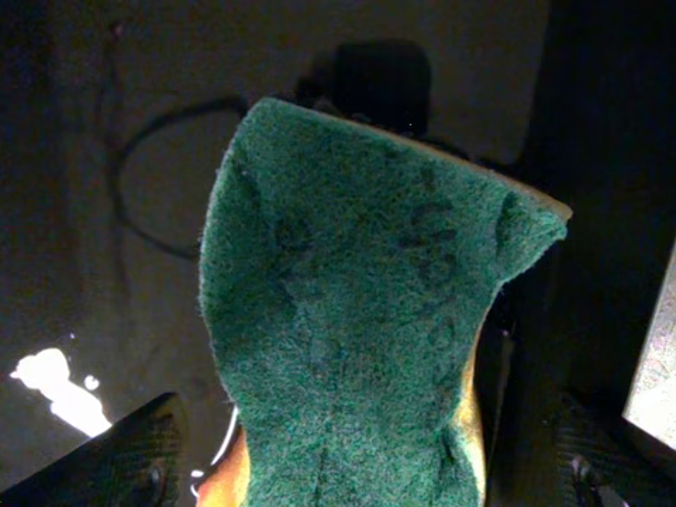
Would point (175, 365) be more than 0.17 m from the camera in this shot? no
What's the z-distance of point (344, 428) from the camera? Reply in plain English. About 0.098 m from the camera.
What distance is there between point (344, 428) and the green sponge located at (357, 310)? Reply in plain English. Around 0.026 m, point to point.
Depth-wise, how much farther is point (116, 247) than point (275, 393)? Reply in plain English. The gap is 0.023 m.
Not the pixel distance, the real one: how far is point (275, 393) from point (476, 293)? Reply in plain English. Somewhere around 0.047 m.
